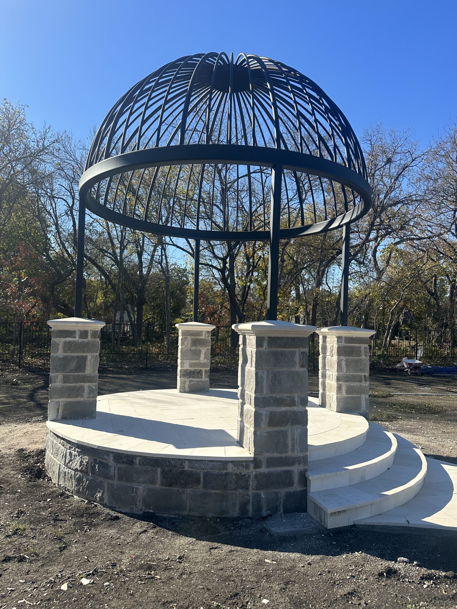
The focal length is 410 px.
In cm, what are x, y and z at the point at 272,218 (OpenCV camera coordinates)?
(51, -98, 472)

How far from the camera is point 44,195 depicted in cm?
1964

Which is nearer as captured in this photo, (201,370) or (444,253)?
(201,370)

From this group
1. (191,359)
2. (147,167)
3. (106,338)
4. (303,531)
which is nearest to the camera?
(303,531)

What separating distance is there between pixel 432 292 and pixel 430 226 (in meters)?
5.17

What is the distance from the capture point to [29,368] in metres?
15.4

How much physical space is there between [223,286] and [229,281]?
0.37 metres

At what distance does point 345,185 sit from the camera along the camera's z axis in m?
5.76

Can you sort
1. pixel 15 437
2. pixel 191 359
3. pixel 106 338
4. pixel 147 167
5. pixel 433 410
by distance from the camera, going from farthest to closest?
pixel 106 338, pixel 433 410, pixel 191 359, pixel 15 437, pixel 147 167

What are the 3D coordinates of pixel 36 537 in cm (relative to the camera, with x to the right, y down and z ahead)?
(-168, 203, 360)

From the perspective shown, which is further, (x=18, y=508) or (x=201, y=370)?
(x=201, y=370)

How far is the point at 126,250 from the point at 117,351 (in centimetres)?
686

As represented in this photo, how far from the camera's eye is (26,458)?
571 centimetres

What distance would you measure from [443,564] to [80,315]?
5.01 metres

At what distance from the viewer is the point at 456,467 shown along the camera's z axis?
18.0ft

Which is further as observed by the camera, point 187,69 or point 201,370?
point 201,370

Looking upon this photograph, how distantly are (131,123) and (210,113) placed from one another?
1.31 metres

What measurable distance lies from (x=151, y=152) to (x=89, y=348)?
8.97 feet

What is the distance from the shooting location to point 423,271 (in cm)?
2012

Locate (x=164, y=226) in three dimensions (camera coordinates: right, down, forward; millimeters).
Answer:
(-1247, -1536, 8086)

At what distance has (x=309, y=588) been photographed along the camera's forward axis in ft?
9.59

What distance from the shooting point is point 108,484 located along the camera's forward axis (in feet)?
13.8

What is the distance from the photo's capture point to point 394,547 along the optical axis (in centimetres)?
349
